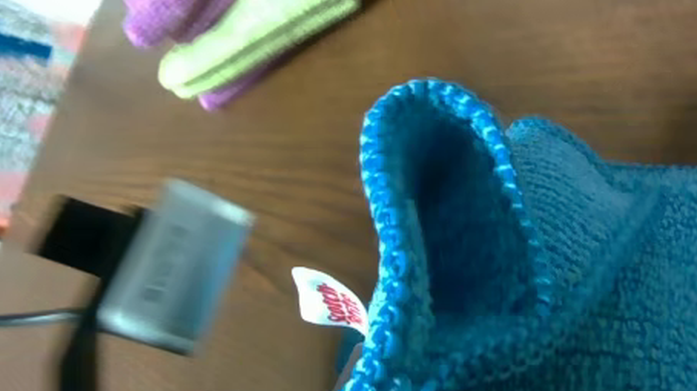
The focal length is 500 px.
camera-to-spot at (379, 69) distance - 26.5 centimeters
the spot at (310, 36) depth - 32.3 centimeters
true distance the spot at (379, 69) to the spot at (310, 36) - 8.0 centimeters
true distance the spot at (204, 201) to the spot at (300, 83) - 19.4 centimeters
